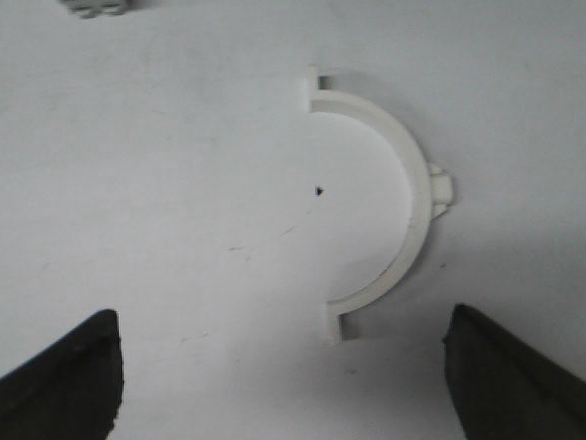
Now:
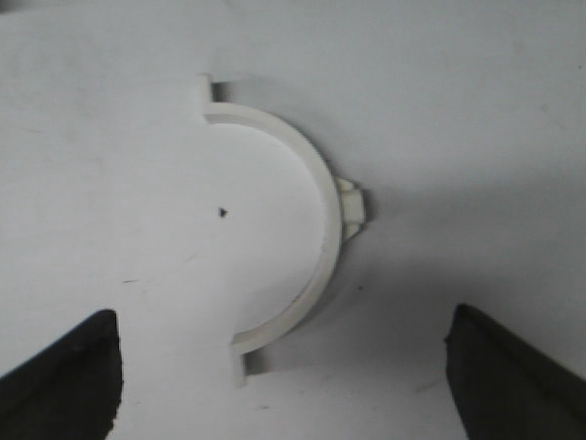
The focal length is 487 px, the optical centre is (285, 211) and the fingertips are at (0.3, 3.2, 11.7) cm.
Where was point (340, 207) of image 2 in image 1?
[430, 187]
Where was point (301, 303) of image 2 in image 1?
[389, 276]
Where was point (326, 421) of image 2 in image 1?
[409, 388]
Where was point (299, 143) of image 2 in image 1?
[396, 129]
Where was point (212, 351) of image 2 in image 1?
[306, 315]
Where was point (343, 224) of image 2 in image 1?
[433, 203]
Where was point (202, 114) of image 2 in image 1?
[310, 101]
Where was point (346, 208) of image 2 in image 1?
[435, 188]
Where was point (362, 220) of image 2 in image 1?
[449, 200]
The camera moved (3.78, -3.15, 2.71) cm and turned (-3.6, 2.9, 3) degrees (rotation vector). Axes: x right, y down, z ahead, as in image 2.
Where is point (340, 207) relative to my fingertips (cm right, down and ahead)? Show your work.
Same point in image 1: (430, 187)
Lens distortion: small
Corrected for the turn = (430, 187) rotated by (3.6, -2.9, -3) degrees = (402, 150)
Shift in x = 402 - 340 = 62 px
Pixels from centre = 402 - 285 = 117 px
Depth = (focal length · move right - pixels from centre · move ahead) / shift = (487 · 3.78 - 117 · 2.71) / 62 = (1840.86 - 317.07) / 62 = 1523.79 / 62 = 24.6 cm
Right of the camera = (x - centre x) · depth / focal length = (340 - 285) · 24.6 / 487 = 2.8 cm
Down from the camera = (y - centre y) · depth / focal length = (207 - 211) · 24.6 / 487 = -0.2 cm
Offset = (right, down, depth) - fingertips = (2.8, -0.2, 24.6) - (0.3, 3.2, 11.7) = (2.5, -3.4, 12.9) cm
Between the fingers? no
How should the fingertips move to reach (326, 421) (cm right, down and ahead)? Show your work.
Same point in image 1: (409, 388)
Lens distortion: small
Corrected for the turn = (409, 388) rotated by (3.6, -2.9, -3) degrees = (389, 346)
Shift in y = 346 - 421 = -75 px
Pixels from centre = 346 - 211 = 135 px
Depth = (focal length · move down - pixels from centre · move ahead) / shift = (487 · (-3.15) - 135 · 2.71) / (-75) = (-1534.05 - 365.85) / (-75) = -1899.9 / (-75) = 25.3 cm
Right of the camera = (x - centre x) · depth / focal length = (326 - 285) · 25.3 / 487 = 2.1 cm
Down from the camera = (y - centre y) · depth / focal length = (421 - 211) · 25.3 / 487 = 10.9 cm
Offset = (right, down, depth) - fingertips = (2.1, 10.9, 25.3) - (0.3, 3.2, 11.7) = (1.8, 7.7, 13.6) cm
Between the fingers? no
